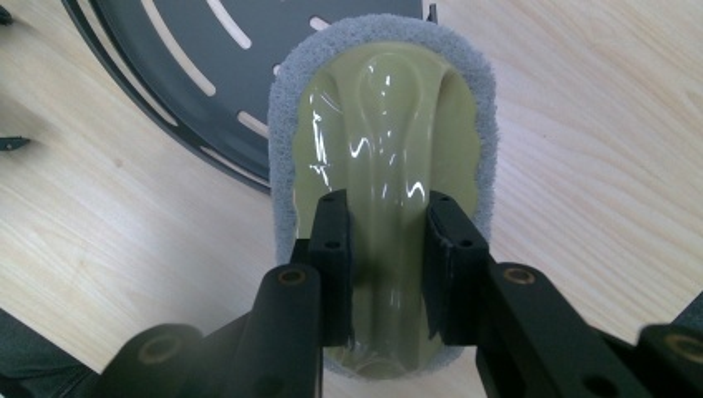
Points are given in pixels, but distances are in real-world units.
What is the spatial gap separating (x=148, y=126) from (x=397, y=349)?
242 millimetres

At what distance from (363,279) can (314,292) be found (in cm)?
2.8

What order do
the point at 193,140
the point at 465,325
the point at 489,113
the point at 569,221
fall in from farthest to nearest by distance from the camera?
1. the point at 569,221
2. the point at 193,140
3. the point at 489,113
4. the point at 465,325

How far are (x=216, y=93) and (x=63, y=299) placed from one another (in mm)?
199

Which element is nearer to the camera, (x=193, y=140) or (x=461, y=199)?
(x=461, y=199)

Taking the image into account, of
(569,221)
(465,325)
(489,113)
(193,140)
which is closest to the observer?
(465,325)

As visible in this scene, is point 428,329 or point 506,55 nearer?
point 428,329

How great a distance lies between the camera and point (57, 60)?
0.822 feet

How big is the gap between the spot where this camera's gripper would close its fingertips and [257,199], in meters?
0.167

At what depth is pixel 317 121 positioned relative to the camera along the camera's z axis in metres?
0.099

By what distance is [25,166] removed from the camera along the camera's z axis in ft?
0.858

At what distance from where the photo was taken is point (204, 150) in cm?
24.1

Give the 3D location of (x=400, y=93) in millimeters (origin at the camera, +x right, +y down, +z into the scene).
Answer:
(12, -26, 89)

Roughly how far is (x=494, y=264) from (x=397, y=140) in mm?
36

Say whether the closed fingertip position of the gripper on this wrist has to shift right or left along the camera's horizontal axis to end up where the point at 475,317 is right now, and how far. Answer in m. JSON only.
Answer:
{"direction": "right", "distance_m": 0.018}

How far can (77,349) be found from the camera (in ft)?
0.923

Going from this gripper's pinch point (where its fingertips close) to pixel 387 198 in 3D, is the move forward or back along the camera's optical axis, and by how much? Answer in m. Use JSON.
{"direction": "back", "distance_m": 0.022}

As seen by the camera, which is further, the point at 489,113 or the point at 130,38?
the point at 130,38

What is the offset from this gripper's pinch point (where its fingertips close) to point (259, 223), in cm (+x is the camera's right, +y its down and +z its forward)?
(-7.6, 1.1, 15.1)

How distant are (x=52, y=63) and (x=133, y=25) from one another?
68 mm

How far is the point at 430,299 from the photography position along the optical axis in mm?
88

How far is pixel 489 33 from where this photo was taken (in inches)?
9.47

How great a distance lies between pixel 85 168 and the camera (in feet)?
0.855

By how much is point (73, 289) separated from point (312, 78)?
0.287 meters

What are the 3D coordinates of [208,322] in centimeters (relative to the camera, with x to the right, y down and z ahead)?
(-11.0, 9.5, 27.6)

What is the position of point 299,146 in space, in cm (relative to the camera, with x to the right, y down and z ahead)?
(-1.5, -1.5, 10.5)

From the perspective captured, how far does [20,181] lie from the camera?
0.263 m
